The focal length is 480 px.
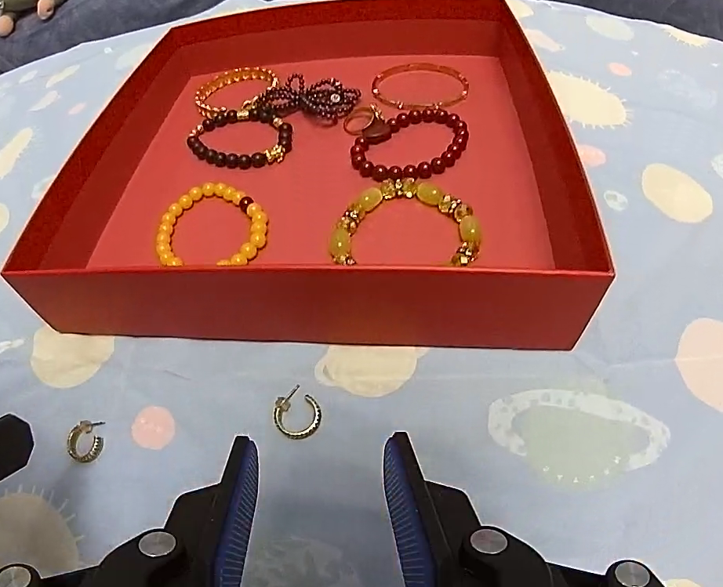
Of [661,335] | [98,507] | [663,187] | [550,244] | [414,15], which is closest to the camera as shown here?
[98,507]

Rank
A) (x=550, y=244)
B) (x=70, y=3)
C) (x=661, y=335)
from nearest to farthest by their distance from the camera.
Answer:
(x=661, y=335) → (x=550, y=244) → (x=70, y=3)

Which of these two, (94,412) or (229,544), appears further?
(94,412)

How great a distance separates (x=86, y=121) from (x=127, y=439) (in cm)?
28.7

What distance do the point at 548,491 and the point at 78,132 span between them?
0.39 metres

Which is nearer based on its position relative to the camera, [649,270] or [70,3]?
[649,270]

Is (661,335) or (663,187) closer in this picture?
(661,335)

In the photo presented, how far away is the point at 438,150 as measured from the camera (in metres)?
0.26

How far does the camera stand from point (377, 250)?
0.715 feet

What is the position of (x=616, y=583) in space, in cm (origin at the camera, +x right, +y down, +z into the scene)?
(4.5, 4.8, 6.4)

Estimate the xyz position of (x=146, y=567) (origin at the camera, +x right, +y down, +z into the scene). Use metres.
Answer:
(-0.034, 0.044, 0.063)

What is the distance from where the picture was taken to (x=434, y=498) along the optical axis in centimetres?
9.5

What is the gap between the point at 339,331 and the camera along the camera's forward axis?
0.600 feet

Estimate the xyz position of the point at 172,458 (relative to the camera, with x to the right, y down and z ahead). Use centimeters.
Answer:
(-7.3, 6.4, 17.0)

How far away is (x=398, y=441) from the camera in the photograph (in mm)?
117

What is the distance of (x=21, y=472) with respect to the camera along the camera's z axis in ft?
0.55

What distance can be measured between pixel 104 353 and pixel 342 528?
134 mm

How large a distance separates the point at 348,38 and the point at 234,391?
260 mm

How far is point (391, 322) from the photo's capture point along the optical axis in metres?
0.17

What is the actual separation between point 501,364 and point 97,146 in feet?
0.77

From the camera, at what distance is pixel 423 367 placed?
184mm

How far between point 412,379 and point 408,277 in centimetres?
4.8

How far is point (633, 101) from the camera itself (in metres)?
0.28
